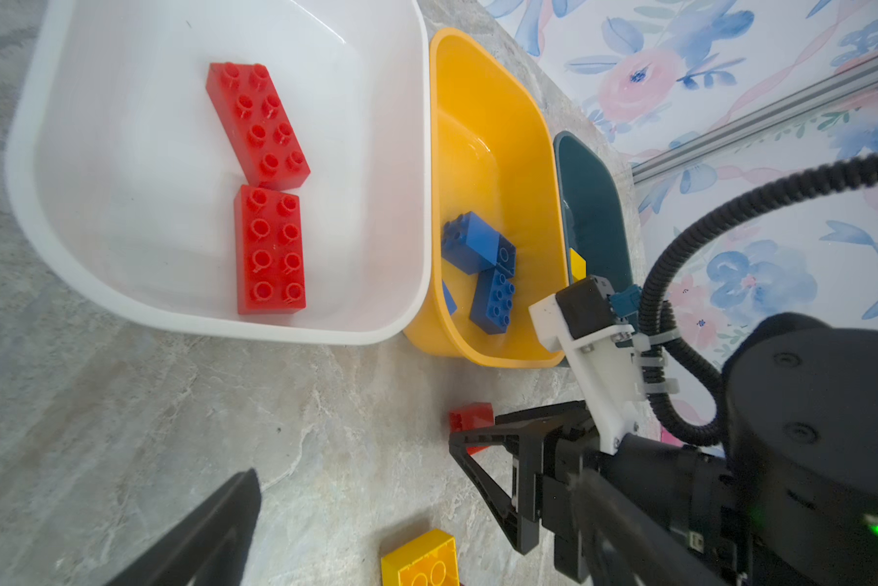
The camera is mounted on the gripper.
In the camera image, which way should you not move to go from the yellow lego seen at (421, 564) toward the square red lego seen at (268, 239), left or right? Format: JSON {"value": "right"}
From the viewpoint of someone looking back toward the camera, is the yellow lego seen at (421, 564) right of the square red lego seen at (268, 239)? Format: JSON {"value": "no"}
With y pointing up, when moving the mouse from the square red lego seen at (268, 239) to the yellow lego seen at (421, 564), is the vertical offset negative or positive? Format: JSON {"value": "negative"}
